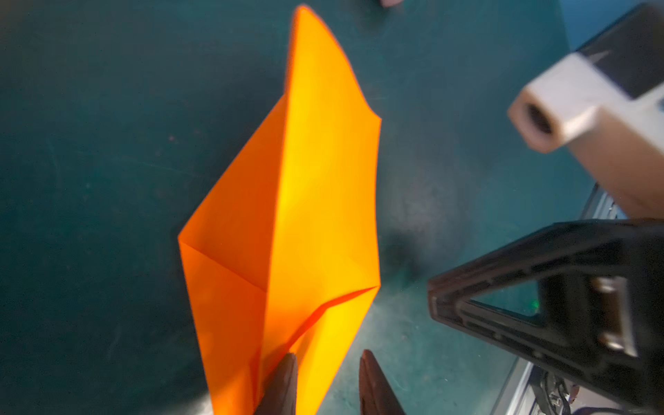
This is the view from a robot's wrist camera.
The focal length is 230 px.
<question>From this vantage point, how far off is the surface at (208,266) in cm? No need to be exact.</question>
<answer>10 centimeters</answer>
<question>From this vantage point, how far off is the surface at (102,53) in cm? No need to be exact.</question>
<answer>9 centimeters</answer>
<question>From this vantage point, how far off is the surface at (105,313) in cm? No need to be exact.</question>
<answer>9 centimeters</answer>
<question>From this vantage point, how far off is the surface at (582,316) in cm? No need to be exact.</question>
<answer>10 centimeters</answer>
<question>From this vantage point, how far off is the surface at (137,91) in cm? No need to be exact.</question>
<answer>9 centimeters</answer>
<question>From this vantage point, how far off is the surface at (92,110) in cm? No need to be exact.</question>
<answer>9 centimeters</answer>
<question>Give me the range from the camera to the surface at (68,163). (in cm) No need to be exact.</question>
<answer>8 centimeters</answer>
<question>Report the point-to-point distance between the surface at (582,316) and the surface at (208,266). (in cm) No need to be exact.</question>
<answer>16 centimeters</answer>
